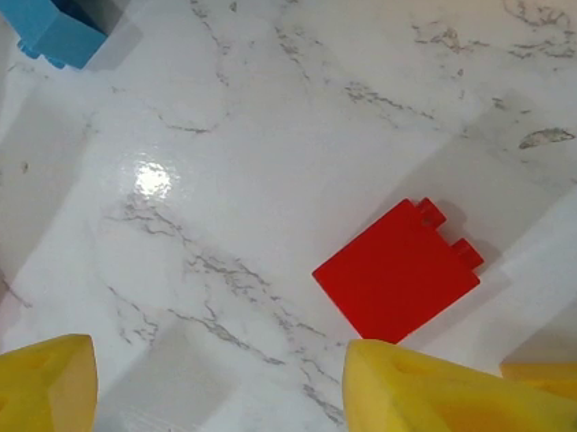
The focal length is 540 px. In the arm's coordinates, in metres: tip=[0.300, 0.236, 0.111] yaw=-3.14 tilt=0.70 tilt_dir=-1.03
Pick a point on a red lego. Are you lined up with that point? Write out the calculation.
Red lego: pixel (398, 275)
Spot straight below the gripper: (335, 305)
Gap right in the picture ≈ 0.022 m
Gap up in the picture ≈ 0.011 m
Picture right, in the arm's axes = (cos(yaw), sin(yaw)) = (cos(-3.14), sin(-3.14)) = (-1.000, -0.002)
Picture up, in the arm's axes = (-sin(yaw), cos(yaw)) = (0.002, -1.000)
Move = gap right · picture right + gap up · picture up = 0.022 · (-1.000, -0.002) + 0.011 · (0.002, -1.000) = (-0.022, -0.011) m
New position = tip + move = (0.300, 0.236) + (-0.022, -0.011) = (0.278, 0.225) m
Distance to move = √((-0.022)² + (-0.011)²) = 0.025 m
Lined up (within 0.02 m)? 0.025 ≥ 0.02, so no
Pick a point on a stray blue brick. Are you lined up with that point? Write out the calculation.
Stray blue brick: pixel (51, 23)
Spot straight below the gripper: (335, 305)
Gap right in the picture ≈ -0.097 m
Gap up in the picture ≈ 0.101 m
Picture right, in the arm's axes = (cos(yaw), sin(yaw)) = (cos(-3.14), sin(-3.14)) = (-1.000, -0.002)
Picture up, in the arm's axes = (-sin(yaw), cos(yaw)) = (0.002, -1.000)
Move = gap right · picture right + gap up · picture up = -0.097 · (-1.000, -0.002) + 0.101 · (0.002, -1.000) = (0.097, -0.101) m
New position = tip + move = (0.300, 0.236) + (0.097, -0.101) = (0.397, 0.135) m
Distance to move = √(0.097² + (-0.101)²) = 0.140 m
Lined up (within 0.02 m)? 0.140 ≥ 0.02, so no
